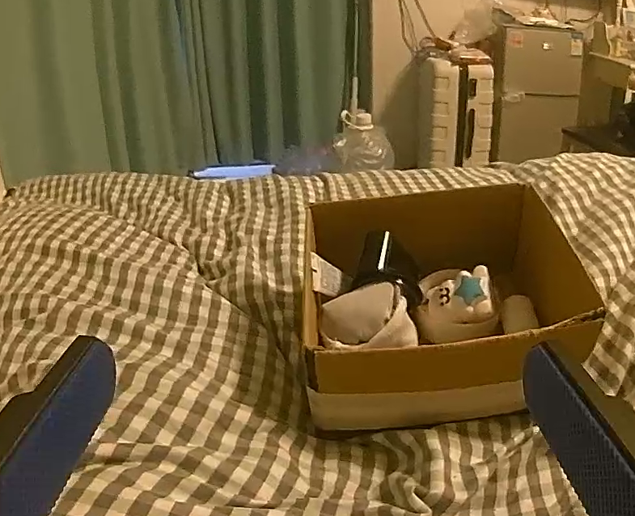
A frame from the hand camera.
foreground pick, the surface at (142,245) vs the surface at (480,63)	The surface at (142,245)
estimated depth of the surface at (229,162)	255 cm
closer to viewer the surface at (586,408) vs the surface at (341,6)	The surface at (586,408)
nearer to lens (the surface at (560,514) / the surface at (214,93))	The surface at (560,514)
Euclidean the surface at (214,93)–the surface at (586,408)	249 cm
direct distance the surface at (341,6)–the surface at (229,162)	99 cm
